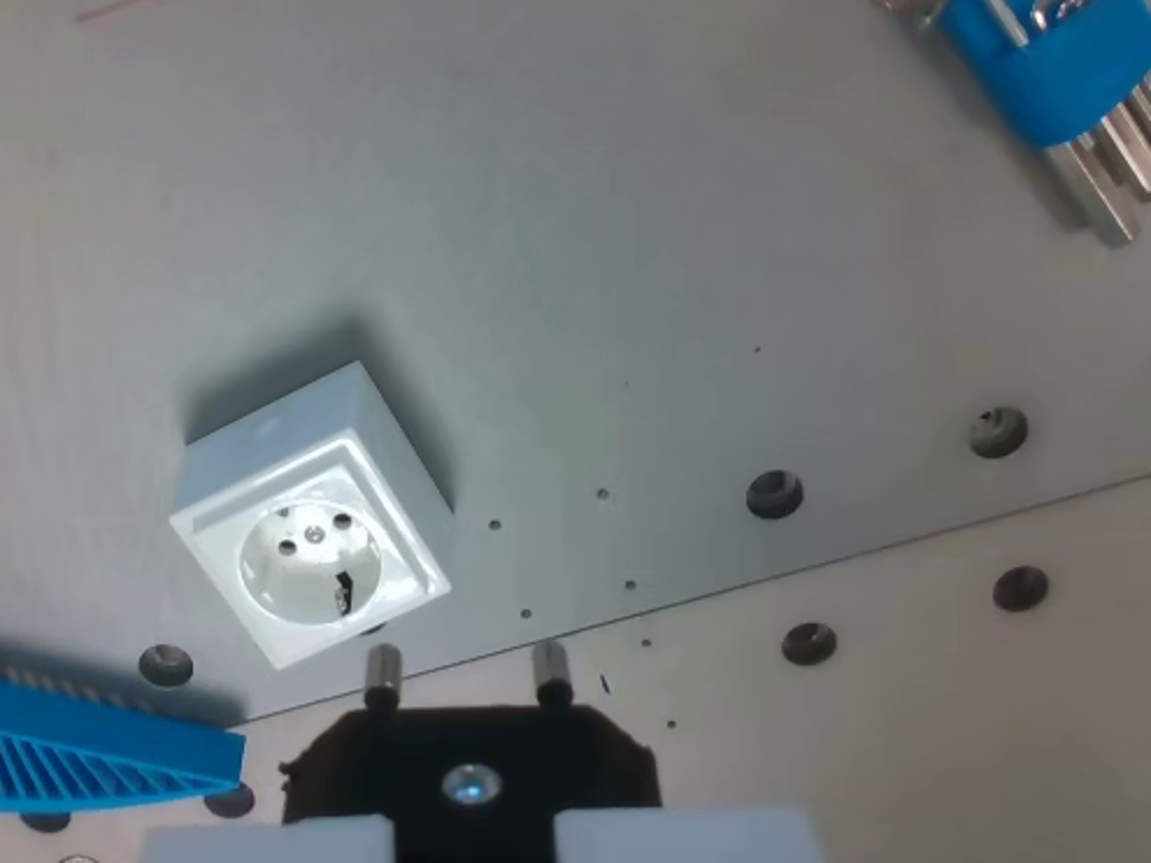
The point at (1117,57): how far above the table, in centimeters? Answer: 2.2 centimetres
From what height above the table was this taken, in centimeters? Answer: 38.9 centimetres
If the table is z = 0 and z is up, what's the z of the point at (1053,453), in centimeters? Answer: 0.0 centimetres
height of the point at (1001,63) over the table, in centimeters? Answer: 1.8 centimetres
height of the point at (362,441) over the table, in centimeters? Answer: 4.3 centimetres
